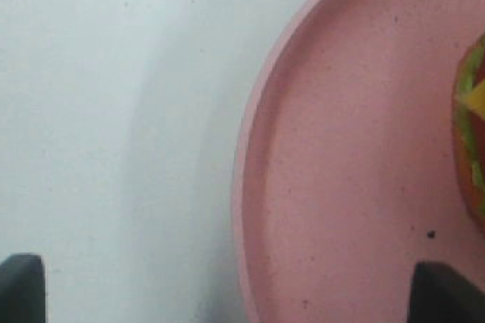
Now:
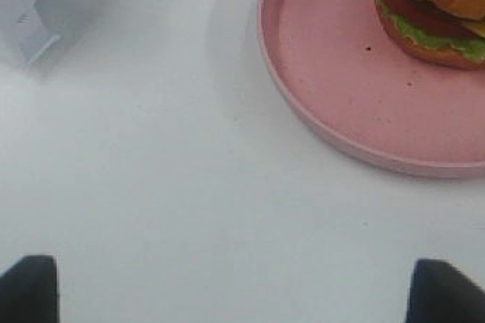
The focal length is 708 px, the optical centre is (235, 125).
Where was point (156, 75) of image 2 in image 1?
[20, 244]
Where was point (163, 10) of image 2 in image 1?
[43, 87]
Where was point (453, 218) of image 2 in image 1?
out of view
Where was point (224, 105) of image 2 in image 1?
out of view
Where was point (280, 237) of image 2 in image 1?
out of view
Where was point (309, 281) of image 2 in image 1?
out of view
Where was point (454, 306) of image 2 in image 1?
on the gripper
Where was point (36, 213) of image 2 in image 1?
out of view
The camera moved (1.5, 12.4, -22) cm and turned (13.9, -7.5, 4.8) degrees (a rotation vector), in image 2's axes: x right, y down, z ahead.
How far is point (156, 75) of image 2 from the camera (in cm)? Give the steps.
Same point in image 1: (20, 244)
Lens distortion: small
With the camera's turn undone = (20, 244) rotated by (-13.9, 7.5, -4.8) degrees = (124, 440)
Parallax in y = 440 - 75 = 365 px
Pixels from centre = 440 - 125 = 315 px
Depth = (focal length × move down - pixels from centre × move ahead) / parallax = (708 × 12.4 - 315 × (-22)) / 365 = (8779.2 - (-6930)) / 365 = 15709.2 / 365 = 43.0 cm
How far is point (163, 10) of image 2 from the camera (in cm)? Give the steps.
Same point in image 1: (43, 87)
Lens distortion: small
With the camera's turn undone = (43, 87) rotated by (-13.9, 7.5, -4.8) degrees = (142, 272)
Parallax in y = 272 - 10 = 262 px
Pixels from centre = 272 - 125 = 147 px
Depth = (focal length × move down - pixels from centre × move ahead) / parallax = (708 × 12.4 - 147 × (-22)) / 262 = (8779.2 - (-3234)) / 262 = 12013.2 / 262 = 45.9 cm
